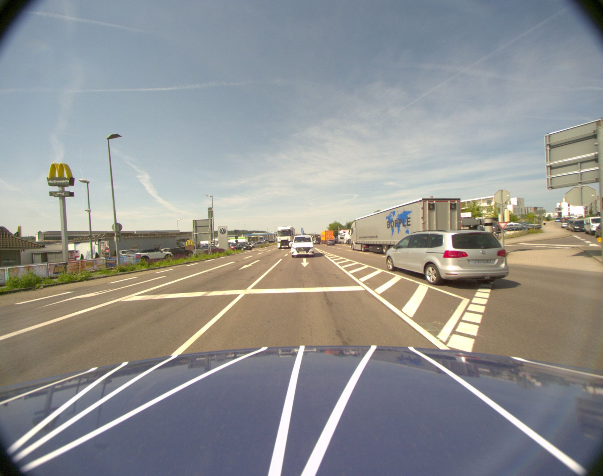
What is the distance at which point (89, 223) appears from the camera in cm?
1841

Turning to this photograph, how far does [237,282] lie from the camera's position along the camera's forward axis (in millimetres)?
8749

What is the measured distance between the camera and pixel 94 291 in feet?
28.5

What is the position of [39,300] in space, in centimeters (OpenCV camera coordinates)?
(-963, 218, 774)

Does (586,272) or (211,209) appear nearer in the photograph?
(586,272)

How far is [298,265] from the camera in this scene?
13315 mm

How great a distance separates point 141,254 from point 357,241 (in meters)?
26.3

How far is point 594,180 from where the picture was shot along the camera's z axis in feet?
30.6

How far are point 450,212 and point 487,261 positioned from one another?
878 centimetres

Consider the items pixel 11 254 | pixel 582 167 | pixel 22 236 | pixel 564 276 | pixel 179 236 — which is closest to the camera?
pixel 564 276

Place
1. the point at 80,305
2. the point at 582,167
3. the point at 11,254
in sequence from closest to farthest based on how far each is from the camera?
the point at 80,305, the point at 582,167, the point at 11,254

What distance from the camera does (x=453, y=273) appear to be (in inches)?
223

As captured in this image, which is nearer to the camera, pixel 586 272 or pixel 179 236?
pixel 586 272

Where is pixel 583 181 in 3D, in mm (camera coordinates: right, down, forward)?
(12761, -2691, 9635)

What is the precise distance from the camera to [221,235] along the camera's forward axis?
100 feet

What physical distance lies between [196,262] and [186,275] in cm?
754

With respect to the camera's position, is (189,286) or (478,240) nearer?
(478,240)

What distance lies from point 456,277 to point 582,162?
34.6ft

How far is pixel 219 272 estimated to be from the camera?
11.8m

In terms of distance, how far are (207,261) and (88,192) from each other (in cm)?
1163

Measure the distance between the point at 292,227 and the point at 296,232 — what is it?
26978 millimetres

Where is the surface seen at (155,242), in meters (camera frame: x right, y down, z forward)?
(-24.45, 0.38, 35.13)

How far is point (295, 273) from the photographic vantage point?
33.5ft
